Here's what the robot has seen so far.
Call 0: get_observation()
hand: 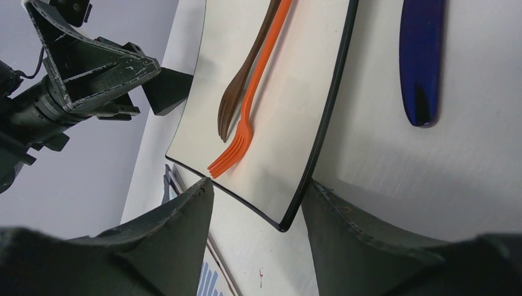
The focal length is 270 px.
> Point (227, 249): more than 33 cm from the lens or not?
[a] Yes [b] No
b
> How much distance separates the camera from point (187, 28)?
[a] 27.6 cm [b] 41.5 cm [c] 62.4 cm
b
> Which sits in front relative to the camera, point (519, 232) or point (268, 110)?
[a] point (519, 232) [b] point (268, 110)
a
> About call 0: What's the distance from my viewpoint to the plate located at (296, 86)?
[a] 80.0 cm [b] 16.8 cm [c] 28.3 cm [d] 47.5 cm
b
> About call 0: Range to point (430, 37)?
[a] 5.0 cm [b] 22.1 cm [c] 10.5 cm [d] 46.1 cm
c
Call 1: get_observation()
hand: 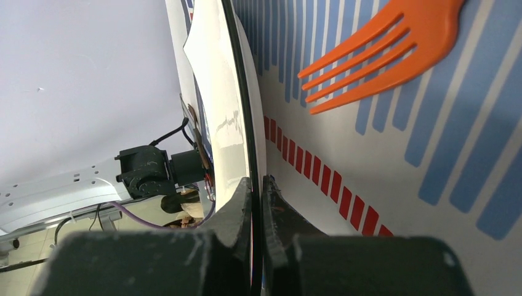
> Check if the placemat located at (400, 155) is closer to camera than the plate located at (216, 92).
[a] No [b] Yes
b
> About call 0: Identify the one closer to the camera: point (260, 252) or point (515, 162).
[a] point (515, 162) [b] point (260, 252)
a
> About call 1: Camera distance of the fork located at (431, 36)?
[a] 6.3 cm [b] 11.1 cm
a
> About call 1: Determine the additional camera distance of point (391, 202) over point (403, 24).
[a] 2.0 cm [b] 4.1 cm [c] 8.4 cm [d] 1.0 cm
a
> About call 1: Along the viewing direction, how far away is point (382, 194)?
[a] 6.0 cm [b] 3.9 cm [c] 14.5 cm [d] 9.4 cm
d
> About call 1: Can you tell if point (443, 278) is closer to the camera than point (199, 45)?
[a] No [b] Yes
b
